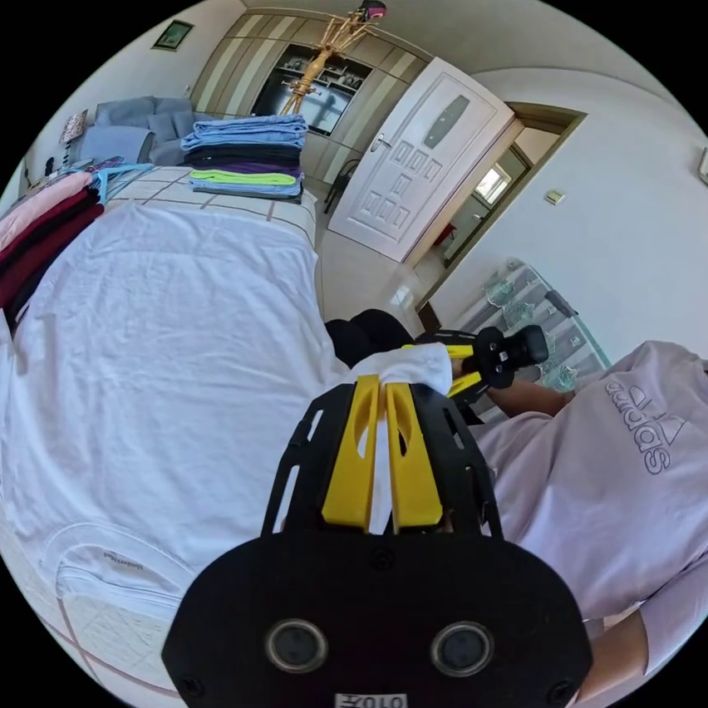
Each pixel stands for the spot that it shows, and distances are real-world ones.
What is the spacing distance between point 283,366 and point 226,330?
0.103 metres

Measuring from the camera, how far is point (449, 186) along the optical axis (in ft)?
6.535

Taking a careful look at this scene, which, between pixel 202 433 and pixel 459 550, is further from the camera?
pixel 202 433

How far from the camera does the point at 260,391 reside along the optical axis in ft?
0.936

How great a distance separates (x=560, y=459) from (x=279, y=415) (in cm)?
37.4

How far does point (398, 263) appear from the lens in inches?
107.70

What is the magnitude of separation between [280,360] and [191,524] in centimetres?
23.9

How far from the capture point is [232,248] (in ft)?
1.463

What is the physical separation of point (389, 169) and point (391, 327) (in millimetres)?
2262

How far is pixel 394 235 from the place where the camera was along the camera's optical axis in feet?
8.116

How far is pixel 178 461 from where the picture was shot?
186mm

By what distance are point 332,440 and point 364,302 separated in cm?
181.0

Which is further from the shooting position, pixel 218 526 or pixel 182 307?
pixel 182 307

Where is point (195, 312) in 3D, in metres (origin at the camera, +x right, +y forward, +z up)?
(-0.240, 0.309, 0.068)

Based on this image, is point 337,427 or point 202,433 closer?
point 337,427

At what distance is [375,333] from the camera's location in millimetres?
530

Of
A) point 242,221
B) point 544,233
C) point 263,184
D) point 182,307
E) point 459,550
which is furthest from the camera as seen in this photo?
point 544,233

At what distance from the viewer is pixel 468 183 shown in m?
1.940

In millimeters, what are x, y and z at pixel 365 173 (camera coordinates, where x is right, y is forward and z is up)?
(78, 1963, 1816)

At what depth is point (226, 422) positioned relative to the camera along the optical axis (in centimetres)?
23.9

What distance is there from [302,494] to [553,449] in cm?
34.3

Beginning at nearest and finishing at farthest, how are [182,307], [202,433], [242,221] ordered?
[202,433] → [182,307] → [242,221]

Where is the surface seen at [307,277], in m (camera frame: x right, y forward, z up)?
(-0.111, 0.531, 0.179)
